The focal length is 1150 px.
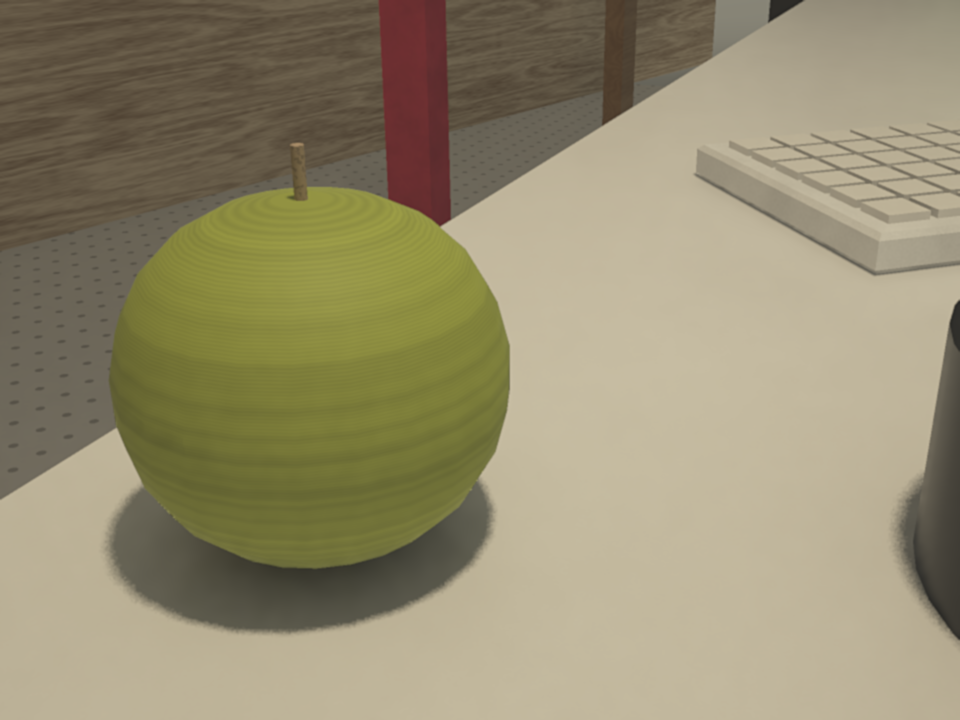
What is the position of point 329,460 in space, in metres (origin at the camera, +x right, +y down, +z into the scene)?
(-0.025, 0.017, 0.192)

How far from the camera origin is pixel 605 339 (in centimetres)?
33.1

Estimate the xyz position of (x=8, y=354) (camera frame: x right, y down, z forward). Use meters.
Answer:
(-0.899, -0.010, 2.197)

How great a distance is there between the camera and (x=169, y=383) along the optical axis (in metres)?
0.194

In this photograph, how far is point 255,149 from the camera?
3252 millimetres

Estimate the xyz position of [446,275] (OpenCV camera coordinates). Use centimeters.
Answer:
(-0.6, -1.5, 20.7)

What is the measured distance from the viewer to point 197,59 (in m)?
3.032

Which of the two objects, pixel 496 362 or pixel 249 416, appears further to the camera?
pixel 496 362

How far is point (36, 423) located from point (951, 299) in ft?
5.952

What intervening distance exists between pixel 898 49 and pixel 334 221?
2.199ft

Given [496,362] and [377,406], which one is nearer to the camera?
[377,406]

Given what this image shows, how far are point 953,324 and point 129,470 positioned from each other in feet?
0.588

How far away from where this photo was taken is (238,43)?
311.5 cm

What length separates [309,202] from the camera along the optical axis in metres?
0.211

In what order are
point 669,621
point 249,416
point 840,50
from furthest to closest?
point 840,50, point 669,621, point 249,416

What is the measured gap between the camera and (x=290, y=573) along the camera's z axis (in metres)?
0.227

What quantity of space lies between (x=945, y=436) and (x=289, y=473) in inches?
4.62

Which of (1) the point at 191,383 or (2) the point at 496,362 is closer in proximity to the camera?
(1) the point at 191,383

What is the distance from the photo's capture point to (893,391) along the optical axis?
0.297 m

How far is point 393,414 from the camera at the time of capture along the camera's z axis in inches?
7.64

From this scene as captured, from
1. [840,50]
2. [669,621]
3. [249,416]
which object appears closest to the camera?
[249,416]

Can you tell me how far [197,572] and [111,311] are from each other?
2.283m

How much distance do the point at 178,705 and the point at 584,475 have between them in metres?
0.105
